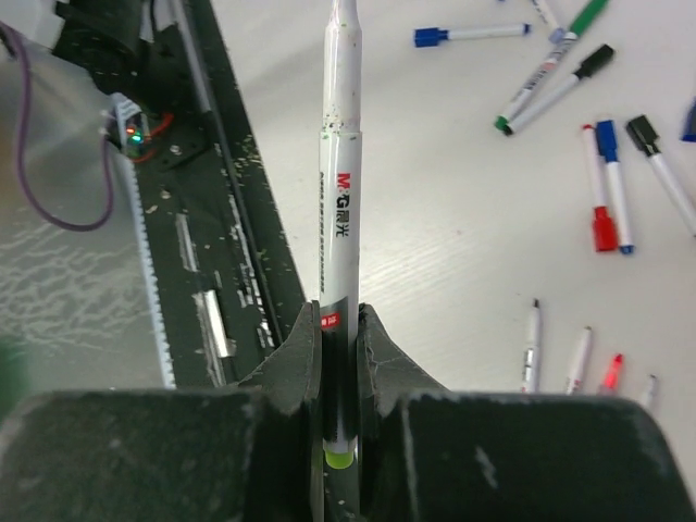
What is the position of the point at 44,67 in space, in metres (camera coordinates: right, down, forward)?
(-0.444, -0.284, 0.614)

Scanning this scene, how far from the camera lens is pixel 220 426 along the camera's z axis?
3.3 centimetres

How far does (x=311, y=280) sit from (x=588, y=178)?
0.248 metres

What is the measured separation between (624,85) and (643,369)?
22.4 cm

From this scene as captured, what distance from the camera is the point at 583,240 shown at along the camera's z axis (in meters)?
0.326

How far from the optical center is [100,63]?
1.292 feet

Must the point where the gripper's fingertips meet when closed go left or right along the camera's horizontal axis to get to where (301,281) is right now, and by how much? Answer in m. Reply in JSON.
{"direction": "left", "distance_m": 0.041}

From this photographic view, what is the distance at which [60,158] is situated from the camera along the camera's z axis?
1.822ft

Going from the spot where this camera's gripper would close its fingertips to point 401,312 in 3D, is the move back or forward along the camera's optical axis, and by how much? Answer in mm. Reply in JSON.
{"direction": "forward", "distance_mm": 212}

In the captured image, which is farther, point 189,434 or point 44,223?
point 44,223

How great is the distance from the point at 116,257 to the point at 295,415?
0.509m

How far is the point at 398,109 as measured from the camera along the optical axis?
40.6cm

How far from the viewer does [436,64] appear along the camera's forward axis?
1.320 ft

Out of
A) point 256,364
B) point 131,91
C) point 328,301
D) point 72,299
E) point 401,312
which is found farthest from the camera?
point 72,299

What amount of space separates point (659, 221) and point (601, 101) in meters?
0.109

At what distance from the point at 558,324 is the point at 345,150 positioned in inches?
11.24

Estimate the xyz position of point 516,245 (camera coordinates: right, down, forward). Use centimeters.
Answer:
(13.6, -1.4, 34.2)

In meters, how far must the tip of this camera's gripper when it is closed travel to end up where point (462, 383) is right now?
0.220

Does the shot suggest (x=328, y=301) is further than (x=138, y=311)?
No

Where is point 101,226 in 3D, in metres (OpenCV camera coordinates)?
(-0.292, -0.042, 0.500)

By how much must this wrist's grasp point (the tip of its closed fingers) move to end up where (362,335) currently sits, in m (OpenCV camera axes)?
(0.006, 0.002, -0.040)

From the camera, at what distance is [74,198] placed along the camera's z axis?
0.528 metres

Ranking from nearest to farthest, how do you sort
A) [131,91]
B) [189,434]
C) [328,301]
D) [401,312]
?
[189,434], [328,301], [401,312], [131,91]

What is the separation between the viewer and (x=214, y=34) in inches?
20.23

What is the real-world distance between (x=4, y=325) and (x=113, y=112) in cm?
29.8

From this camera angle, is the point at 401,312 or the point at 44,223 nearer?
the point at 401,312

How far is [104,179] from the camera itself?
517 millimetres
